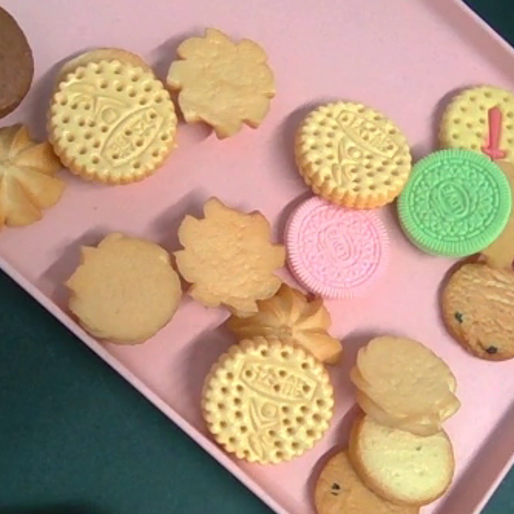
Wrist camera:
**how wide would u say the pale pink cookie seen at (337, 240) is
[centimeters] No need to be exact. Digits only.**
4

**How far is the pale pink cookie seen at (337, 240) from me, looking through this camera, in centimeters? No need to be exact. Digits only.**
27

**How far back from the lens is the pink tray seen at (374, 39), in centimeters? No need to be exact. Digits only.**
29

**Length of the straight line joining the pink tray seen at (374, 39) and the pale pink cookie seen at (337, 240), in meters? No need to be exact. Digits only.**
0.10

